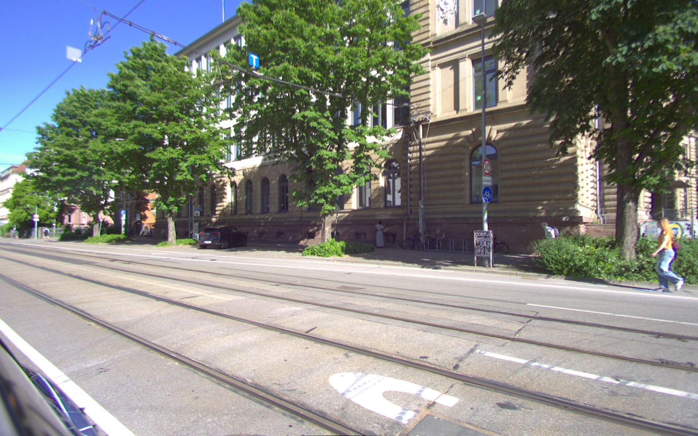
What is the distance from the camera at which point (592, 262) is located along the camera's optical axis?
10.2m

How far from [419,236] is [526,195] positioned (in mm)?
5453

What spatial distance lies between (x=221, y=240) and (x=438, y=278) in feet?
57.1

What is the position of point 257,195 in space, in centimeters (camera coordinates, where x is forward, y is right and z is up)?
(3042, -724, 171)

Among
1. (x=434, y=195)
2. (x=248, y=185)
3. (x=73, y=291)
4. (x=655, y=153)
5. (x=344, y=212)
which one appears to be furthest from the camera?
(x=248, y=185)

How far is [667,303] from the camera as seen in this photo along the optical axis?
22.8 ft

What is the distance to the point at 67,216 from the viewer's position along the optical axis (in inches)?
2305

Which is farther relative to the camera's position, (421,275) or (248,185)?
(248,185)

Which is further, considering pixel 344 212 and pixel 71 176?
pixel 71 176

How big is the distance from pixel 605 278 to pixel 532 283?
2.26 m

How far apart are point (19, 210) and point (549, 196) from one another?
67305 mm

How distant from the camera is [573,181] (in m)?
16.0

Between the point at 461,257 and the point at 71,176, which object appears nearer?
the point at 461,257

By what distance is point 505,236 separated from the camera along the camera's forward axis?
57.3ft

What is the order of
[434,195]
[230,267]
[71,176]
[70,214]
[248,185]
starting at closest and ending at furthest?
[230,267], [434,195], [248,185], [71,176], [70,214]

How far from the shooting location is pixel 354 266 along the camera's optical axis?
14.4m

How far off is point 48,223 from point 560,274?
2694 inches

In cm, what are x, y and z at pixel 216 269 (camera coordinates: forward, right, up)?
(1346, -473, -188)

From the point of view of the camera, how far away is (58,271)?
12.8 meters

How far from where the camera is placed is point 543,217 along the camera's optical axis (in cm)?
1644

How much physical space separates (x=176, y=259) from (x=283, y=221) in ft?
36.4

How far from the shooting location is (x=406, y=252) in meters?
19.5

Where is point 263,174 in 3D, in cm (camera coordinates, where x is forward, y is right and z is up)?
(2982, -655, 340)
